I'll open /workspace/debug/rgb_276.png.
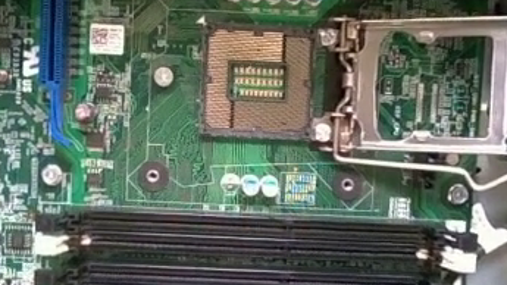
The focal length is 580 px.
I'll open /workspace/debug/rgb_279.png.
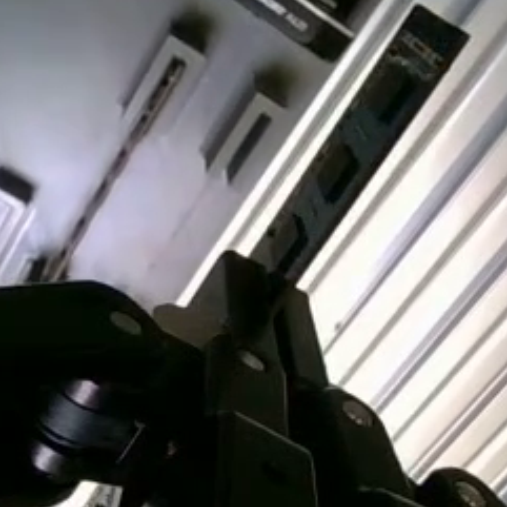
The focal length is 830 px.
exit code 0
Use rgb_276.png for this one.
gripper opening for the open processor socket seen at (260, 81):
4.0 centimeters.
